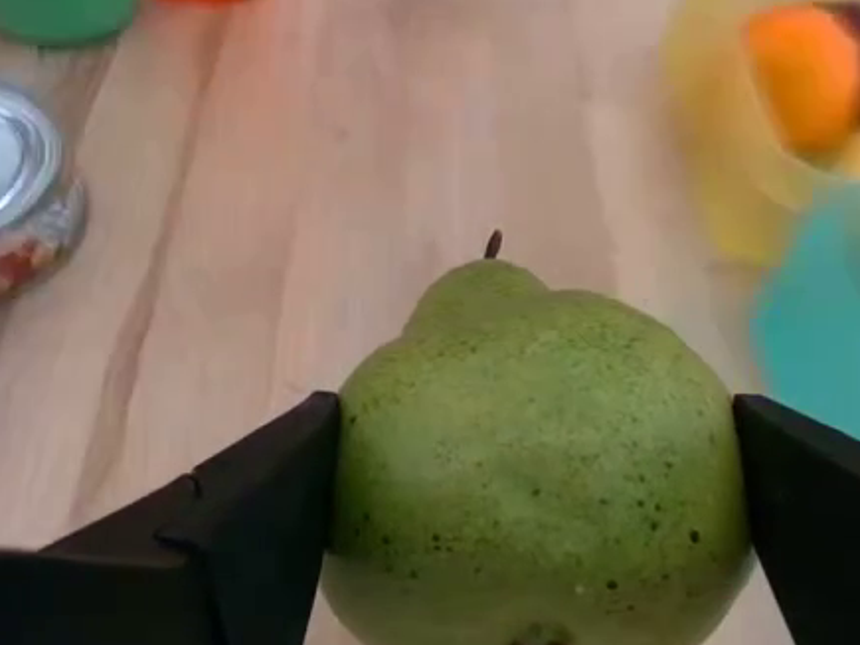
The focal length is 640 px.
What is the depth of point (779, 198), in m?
0.262
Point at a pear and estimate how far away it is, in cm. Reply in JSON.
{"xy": [534, 467], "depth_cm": 8.4}
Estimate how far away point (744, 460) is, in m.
0.095
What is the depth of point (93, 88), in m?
0.273
